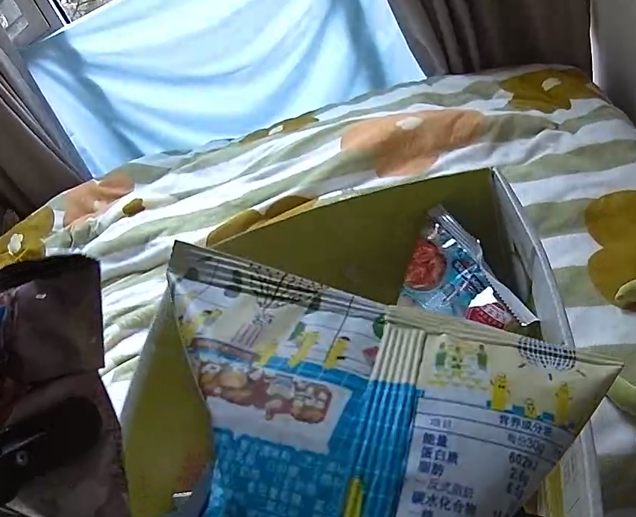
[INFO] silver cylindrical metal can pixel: Can't see any silver cylindrical metal can
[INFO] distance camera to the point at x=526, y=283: 9.5 inches
